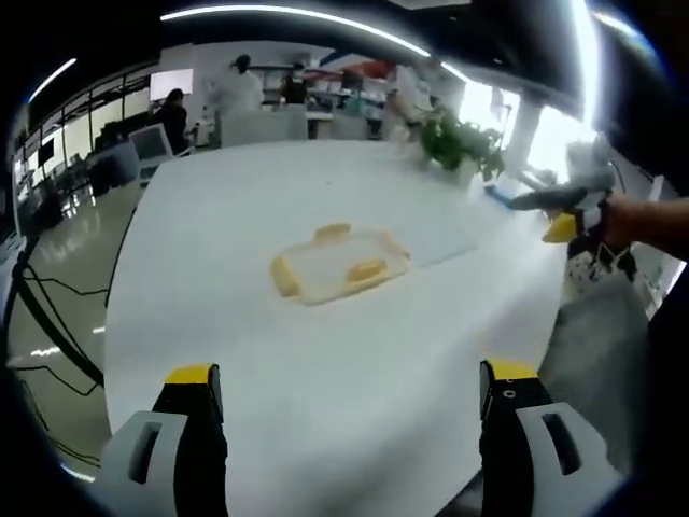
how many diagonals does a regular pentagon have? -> a regular pentagon has five diagonals.
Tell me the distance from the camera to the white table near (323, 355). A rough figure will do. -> About 21 cm from the camera.
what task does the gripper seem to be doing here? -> maybe handling the yellow-edged item on the table
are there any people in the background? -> yes, a few
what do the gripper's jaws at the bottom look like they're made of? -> they look like they're mostly plastic, with yellow tips.
